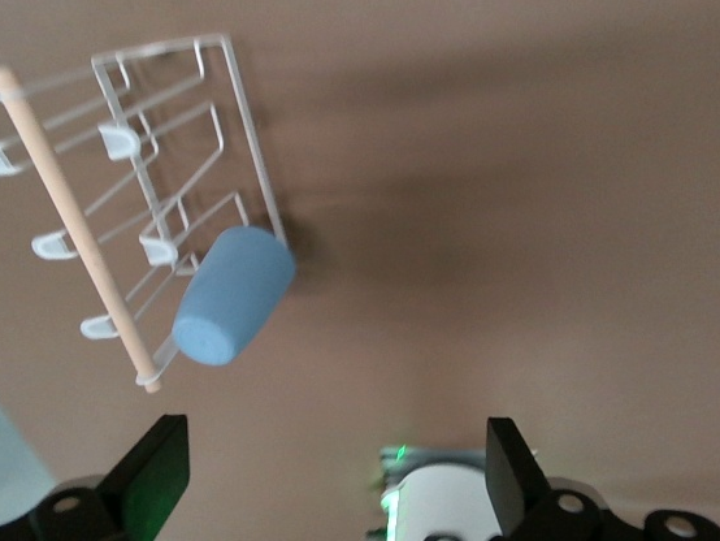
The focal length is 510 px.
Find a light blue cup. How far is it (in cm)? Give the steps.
Position in the image: (233, 297)
Opposite edges: (195, 273), (268, 319)
Size in pixels = √((268 - 195)² + (319 - 273)²) = 86 px
Actual size ≈ 7.0 cm
Depth = focal length × actual size / size in pixels = 510 × 7.0 / 86 = 41.5 cm
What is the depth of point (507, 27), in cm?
37.6
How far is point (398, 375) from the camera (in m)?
0.576
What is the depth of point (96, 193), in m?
0.515
